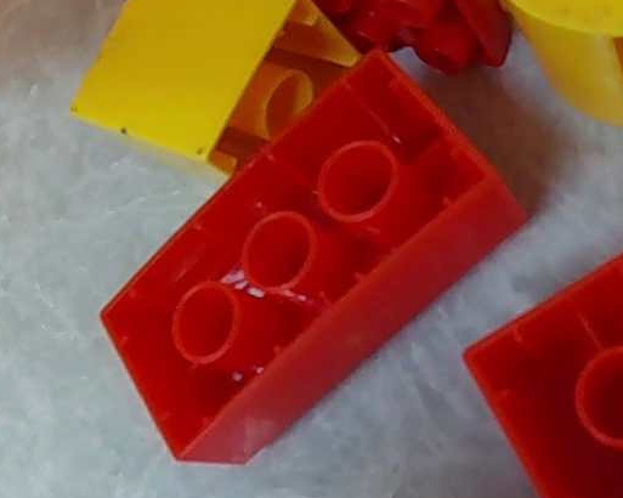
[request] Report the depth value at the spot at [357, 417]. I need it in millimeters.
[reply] Approximately 134 mm.
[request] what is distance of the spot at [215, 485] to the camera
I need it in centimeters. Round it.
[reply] Approximately 14 cm.
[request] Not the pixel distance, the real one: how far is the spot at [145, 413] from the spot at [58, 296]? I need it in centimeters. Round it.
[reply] Approximately 4 cm.
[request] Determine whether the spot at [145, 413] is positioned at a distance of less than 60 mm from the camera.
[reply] No.
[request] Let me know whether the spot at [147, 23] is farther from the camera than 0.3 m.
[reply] No.
